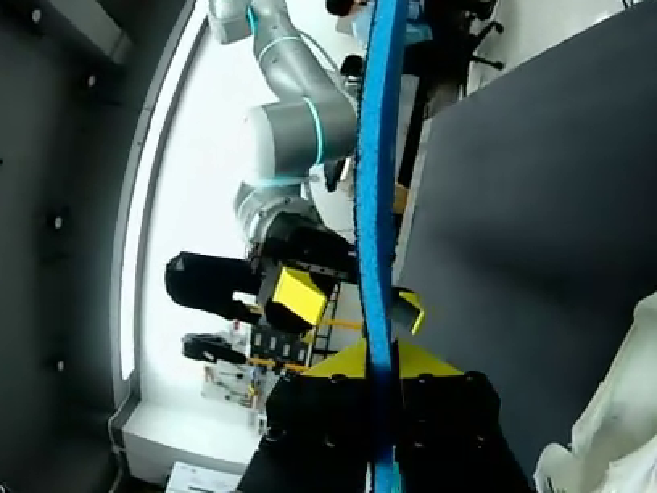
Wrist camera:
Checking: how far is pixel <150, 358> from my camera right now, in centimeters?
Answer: Close to 327.4 centimeters.
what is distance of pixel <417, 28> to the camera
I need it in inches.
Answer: 71.2 inches from the camera.
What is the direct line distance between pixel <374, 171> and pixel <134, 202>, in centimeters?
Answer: About 317.9 centimeters apart.
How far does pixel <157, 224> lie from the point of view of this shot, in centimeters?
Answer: Roughly 308.1 centimeters from the viewpoint.
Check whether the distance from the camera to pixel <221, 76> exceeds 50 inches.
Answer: Yes
